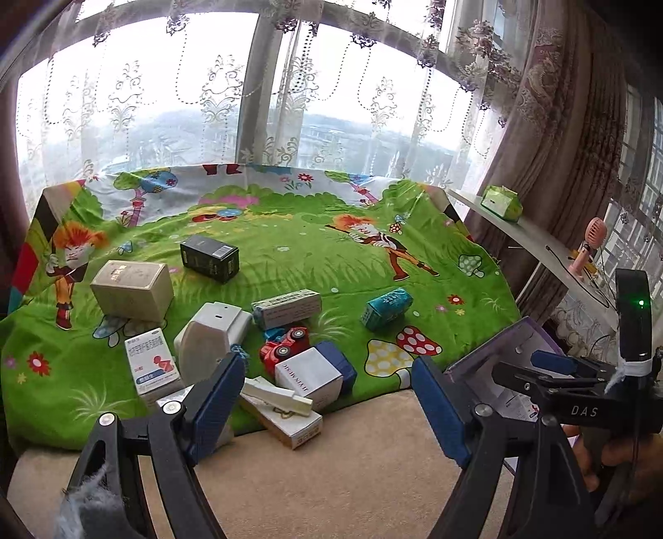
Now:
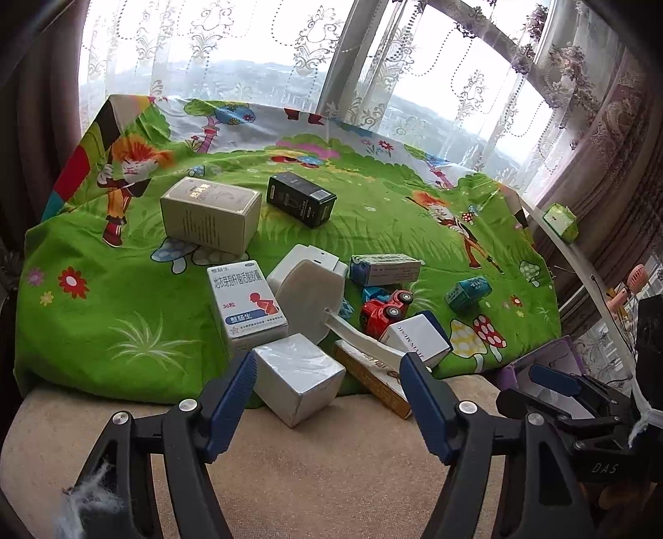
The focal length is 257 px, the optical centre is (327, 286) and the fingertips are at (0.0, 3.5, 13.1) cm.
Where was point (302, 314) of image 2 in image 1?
[201, 366]
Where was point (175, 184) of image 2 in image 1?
[101, 269]
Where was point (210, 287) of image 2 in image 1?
[127, 356]
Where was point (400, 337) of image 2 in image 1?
[285, 375]
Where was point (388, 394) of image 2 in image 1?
[276, 430]
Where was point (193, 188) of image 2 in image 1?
[113, 270]
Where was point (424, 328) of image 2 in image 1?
[312, 361]
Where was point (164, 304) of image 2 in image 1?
[105, 374]
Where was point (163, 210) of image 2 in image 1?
[95, 293]
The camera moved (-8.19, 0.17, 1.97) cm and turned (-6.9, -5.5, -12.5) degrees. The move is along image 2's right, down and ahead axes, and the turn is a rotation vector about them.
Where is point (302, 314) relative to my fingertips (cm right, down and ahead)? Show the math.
Match in image 1: (201, 366)
Lens distortion: too large to triangulate
Estimated depth ≈ 19.4 cm
Right of the camera = (x - centre x) × depth / focal length = (302 - 327) × 19.4 / 257 = -1.9 cm
Down from the camera = (y - centre y) × depth / focal length = (314 - 286) × 19.4 / 257 = 2.1 cm
From the fingertips = (right, down, depth) - fingertips = (-1.9, 2.1, 19.4) - (0.0, 3.5, 13.1) = (-1.9, -1.4, 6.3) cm
Between the fingers? no
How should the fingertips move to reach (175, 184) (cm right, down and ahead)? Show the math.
Match in image 1: (101, 269)
Lens distortion: too large to triangulate
Estimated depth ≈ 22.0 cm
Right of the camera ≈ -15.9 cm
Down from the camera ≈ -10.7 cm
From the fingertips = (right, down, depth) - fingertips = (-15.9, -10.7, 22.0) - (0.0, 3.5, 13.1) = (-15.9, -14.2, 8.9) cm
Between the fingers? no
